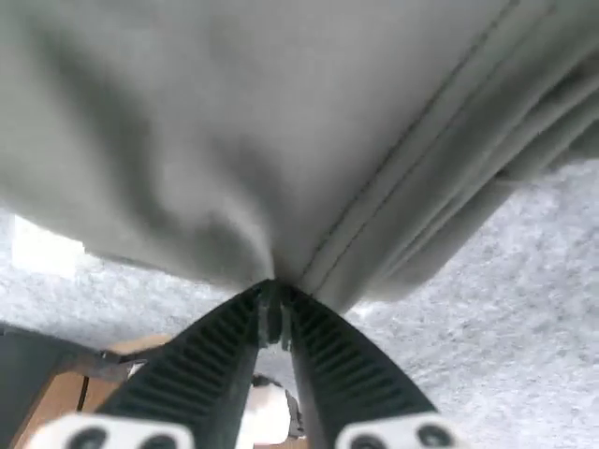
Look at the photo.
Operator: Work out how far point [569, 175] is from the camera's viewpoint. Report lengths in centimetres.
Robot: Depth: 13 centimetres.
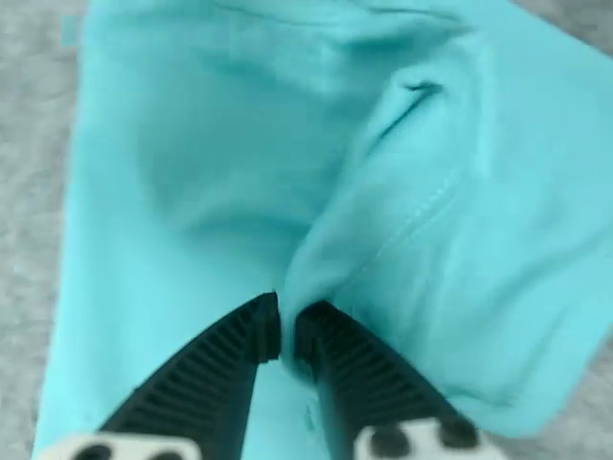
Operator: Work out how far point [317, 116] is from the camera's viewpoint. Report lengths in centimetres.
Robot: Depth: 14 centimetres.
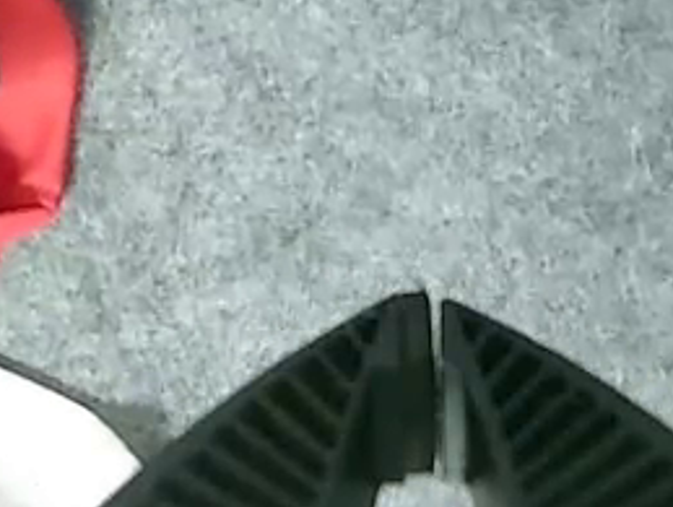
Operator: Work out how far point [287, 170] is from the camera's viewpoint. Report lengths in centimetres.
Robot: Depth: 23 centimetres.
